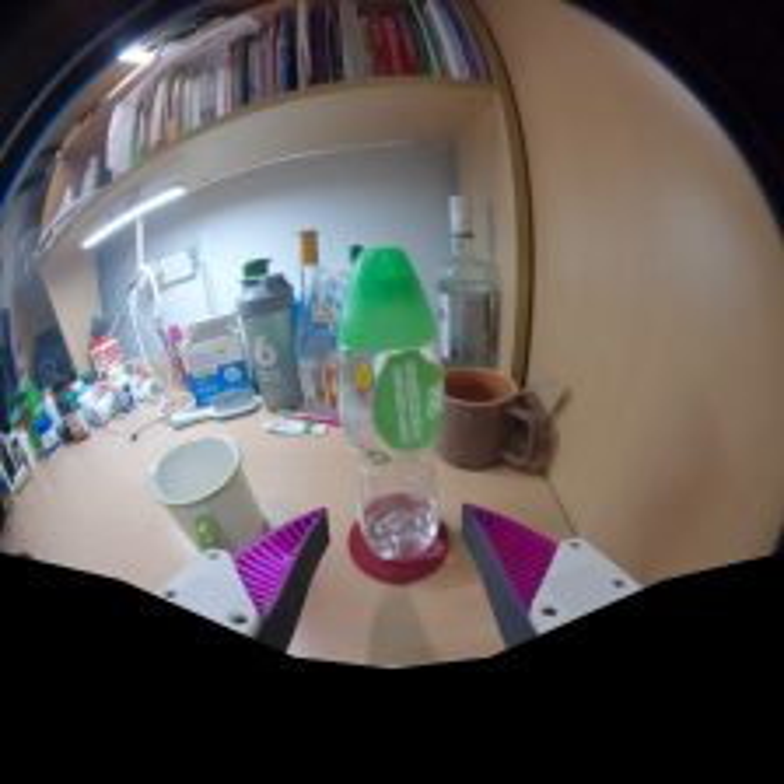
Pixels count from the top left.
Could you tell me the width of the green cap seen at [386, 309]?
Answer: 0.040 m
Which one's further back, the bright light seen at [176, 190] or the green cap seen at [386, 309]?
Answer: the bright light
